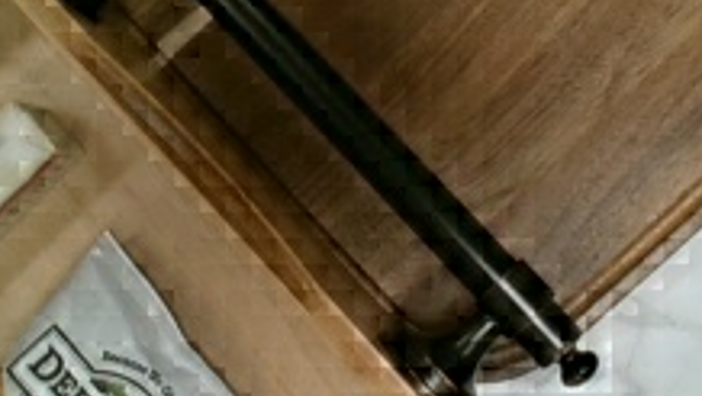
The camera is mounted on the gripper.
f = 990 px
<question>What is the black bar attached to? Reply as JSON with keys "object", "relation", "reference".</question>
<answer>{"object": "black bar", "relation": "on", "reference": "brown wooden panel"}</answer>
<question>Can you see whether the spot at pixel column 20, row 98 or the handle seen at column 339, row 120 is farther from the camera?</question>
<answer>The farther one is the spot at pixel column 20, row 98.</answer>
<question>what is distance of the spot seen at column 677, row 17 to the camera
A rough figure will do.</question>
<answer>Roughly 17 in from the viewpoint.</answer>
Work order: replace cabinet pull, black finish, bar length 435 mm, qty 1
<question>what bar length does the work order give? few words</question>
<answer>435 mm</answer>
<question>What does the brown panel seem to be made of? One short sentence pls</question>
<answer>It looks like wood, going by the visible grain.</answer>
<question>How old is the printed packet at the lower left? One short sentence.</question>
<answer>I can't tell its age from the photo.</answer>
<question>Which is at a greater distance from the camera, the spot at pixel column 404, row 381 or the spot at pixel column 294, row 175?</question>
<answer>The spot at pixel column 294, row 175 lies farther out.</answer>
